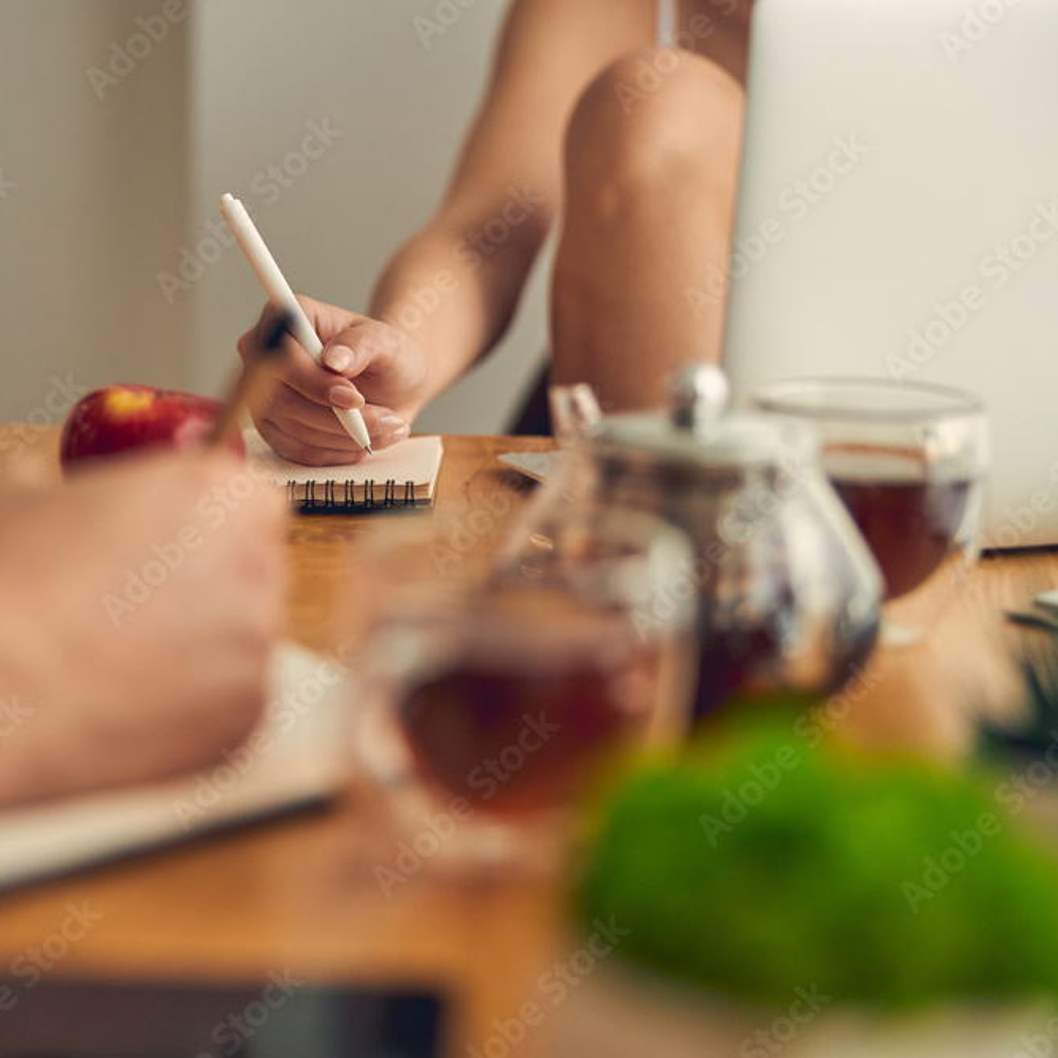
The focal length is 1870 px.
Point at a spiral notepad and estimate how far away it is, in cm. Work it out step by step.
Position in the image: (356, 479)
Edges: (248, 463), (437, 476)
Size in pixels = sqrt((437 - 248)^2 + (476 - 463)^2) = 189 px
Physical size: about 10.3 cm
Depth = focal length * physical size / size in pixels = 1870 * 10.3 / 189 = 101.9 cm
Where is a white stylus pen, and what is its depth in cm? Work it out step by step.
Position in the image: (284, 300)
Edges: (224, 195), (373, 452)
Size in pixels = sqrt((373 - 224)^2 + (452 - 195)^2) = 297 px
Physical size: about 16.1 cm
Depth = focal length * physical size / size in pixels = 1870 * 16.1 / 297 = 101.4 cm
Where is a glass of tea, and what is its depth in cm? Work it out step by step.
Position in the image: (519, 692)
Edges: (376, 876), (674, 530)
Size in pixels = sqrt((674 - 376)^2 + (876 - 530)^2) = 457 px
Physical size: about 13.4 cm
Depth = focal length * physical size / size in pixels = 1870 * 13.4 / 457 = 54.8 cm
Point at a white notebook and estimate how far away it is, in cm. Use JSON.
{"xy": [130, 809], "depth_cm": 55.7}
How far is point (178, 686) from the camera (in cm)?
56.8
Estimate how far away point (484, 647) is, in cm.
53.5
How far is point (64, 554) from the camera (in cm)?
57.5
